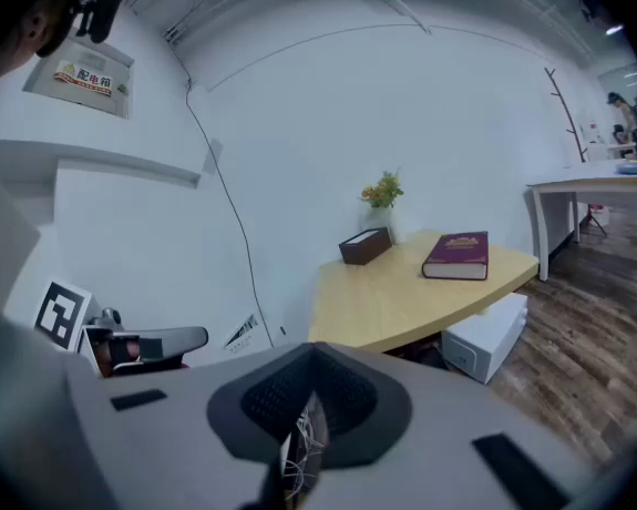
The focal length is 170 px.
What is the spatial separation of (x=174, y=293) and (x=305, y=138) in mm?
937

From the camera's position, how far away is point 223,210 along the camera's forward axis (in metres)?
0.878

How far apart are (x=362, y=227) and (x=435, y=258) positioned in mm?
470

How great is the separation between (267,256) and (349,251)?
17.94 inches

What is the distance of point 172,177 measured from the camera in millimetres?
600

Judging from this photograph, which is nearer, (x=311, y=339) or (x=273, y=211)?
(x=311, y=339)

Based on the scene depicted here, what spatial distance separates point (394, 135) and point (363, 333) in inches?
36.42

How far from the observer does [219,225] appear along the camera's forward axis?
85.3 centimetres

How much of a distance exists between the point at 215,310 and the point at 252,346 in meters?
0.244

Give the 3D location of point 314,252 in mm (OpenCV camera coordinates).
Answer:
(-23, -15, 866)

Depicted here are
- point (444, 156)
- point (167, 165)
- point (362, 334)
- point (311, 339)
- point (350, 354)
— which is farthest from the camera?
point (444, 156)

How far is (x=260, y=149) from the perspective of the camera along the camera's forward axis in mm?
791

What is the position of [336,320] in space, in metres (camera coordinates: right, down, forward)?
(0.044, 0.160, 0.388)

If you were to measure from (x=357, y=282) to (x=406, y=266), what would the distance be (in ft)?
0.548

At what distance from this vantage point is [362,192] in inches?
26.63

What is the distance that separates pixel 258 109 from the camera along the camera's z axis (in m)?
0.747

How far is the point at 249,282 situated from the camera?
948 millimetres

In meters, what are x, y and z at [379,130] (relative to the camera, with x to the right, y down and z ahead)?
(0.316, -0.640, 0.726)

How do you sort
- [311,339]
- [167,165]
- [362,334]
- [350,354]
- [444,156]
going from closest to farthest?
[350,354] → [362,334] → [311,339] → [167,165] → [444,156]

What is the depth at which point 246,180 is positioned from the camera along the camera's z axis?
2.711ft

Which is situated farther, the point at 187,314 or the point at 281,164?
the point at 281,164

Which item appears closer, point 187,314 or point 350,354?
point 350,354

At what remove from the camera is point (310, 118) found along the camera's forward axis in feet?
2.435
